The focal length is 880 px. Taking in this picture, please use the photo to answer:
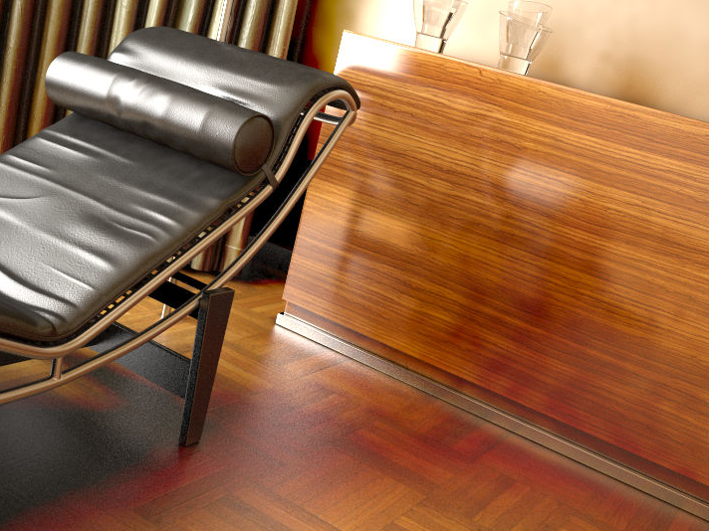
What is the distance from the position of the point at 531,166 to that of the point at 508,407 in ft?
2.10

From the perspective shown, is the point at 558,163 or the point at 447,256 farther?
the point at 447,256

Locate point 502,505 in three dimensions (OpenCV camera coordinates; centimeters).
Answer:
(32, 52, 192)

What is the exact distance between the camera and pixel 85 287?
5.19 feet

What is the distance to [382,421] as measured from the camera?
219cm

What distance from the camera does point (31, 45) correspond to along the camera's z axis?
9.16 feet

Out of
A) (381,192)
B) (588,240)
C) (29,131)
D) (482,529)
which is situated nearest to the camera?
(482,529)

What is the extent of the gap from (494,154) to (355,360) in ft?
2.39

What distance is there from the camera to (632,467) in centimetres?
216

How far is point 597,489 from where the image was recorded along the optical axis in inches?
82.4

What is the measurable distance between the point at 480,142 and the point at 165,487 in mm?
1151

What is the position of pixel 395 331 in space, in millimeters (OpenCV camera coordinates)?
(116, 184, 2453)

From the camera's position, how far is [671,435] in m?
2.08

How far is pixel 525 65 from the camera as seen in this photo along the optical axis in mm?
2324

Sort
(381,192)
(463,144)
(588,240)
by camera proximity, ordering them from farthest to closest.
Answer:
1. (381,192)
2. (463,144)
3. (588,240)

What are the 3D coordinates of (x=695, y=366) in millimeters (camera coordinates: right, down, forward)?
(800, 237, 2028)

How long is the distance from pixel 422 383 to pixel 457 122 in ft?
2.37

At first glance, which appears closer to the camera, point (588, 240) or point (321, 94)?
point (321, 94)

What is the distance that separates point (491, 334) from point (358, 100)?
2.35 feet

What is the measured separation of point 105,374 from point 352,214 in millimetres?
800

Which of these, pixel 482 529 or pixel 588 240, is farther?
pixel 588 240

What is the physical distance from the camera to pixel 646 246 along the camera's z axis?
2.06 m

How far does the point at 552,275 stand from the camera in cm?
219
